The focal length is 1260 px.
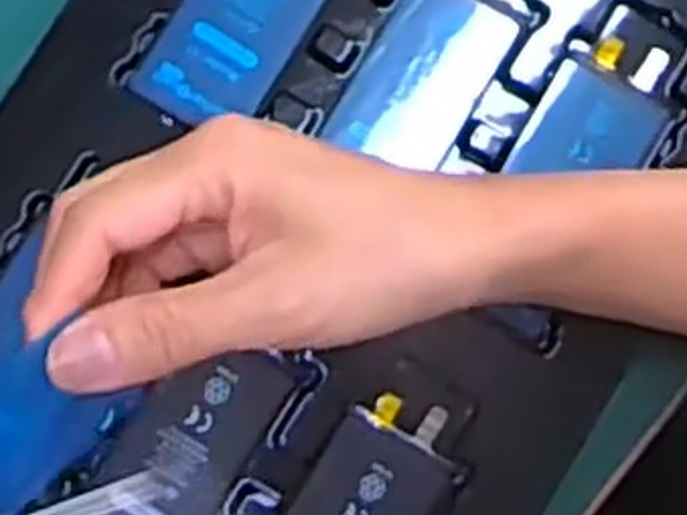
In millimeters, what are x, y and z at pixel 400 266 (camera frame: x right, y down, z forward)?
(15, 2, 337)

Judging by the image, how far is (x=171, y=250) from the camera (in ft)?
1.24

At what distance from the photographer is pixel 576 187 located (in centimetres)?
36.4

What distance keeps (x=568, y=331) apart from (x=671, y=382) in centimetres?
4.5

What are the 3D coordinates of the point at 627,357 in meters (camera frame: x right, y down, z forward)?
(0.099, 0.035, 0.435)

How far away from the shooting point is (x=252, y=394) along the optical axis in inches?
16.94

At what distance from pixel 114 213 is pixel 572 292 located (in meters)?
0.13

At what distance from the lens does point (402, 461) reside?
0.43 meters

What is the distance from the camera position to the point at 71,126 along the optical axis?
0.43m

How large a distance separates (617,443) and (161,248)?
0.18 m

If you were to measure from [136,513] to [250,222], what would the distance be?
134mm

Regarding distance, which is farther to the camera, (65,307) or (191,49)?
(191,49)

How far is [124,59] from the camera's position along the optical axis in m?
0.43

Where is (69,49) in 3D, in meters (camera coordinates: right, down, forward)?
(-0.093, -0.071, 0.435)

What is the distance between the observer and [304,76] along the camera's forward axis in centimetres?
43.5

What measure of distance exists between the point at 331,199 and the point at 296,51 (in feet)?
0.39

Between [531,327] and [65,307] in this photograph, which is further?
[531,327]

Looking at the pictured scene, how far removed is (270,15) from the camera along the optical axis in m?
0.44

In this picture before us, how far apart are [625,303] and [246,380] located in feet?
0.44

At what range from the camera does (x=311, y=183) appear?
0.33 meters
